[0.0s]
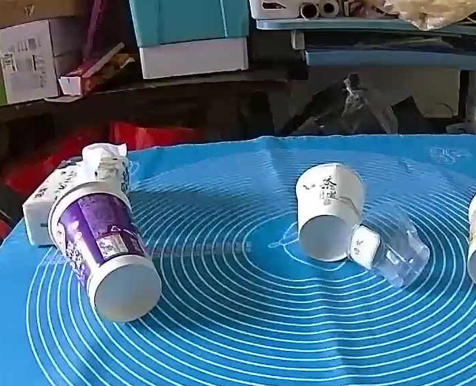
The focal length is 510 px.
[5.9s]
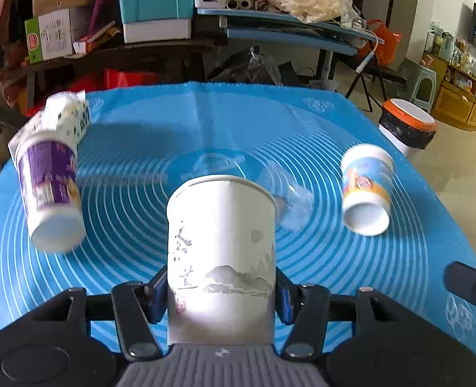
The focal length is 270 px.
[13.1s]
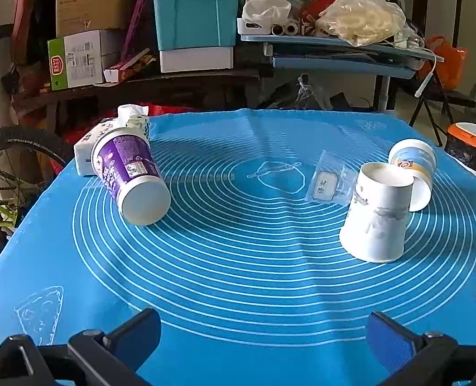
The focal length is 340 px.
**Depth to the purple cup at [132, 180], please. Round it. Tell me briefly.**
Approximately 32 centimeters.

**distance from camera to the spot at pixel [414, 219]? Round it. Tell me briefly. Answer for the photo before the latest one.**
Maybe 28 centimeters.

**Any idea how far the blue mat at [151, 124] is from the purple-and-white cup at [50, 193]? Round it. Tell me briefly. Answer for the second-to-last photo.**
Roughly 23 centimeters.

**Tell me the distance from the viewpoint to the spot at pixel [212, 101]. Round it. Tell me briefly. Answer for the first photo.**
It's 128 centimeters away.

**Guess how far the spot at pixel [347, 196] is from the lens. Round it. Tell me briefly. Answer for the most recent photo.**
35 centimeters, roughly.

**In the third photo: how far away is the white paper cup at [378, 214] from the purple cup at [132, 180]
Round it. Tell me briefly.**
About 23 centimeters.

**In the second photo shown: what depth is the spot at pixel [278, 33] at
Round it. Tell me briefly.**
Roughly 85 centimeters from the viewpoint.

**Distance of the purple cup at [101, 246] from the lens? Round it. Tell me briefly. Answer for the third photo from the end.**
Approximately 36 centimeters.

